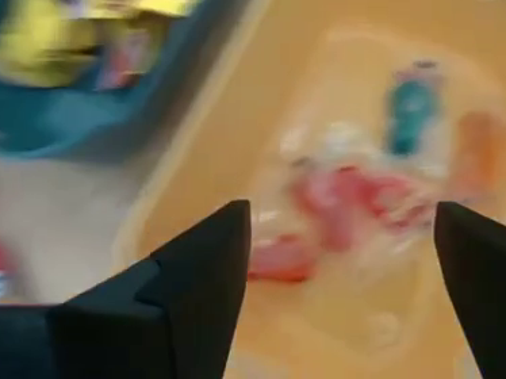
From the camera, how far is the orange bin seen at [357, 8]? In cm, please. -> 25.5 centimetres
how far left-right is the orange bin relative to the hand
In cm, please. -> Right: 2.1 centimetres
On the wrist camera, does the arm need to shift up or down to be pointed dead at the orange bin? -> Up
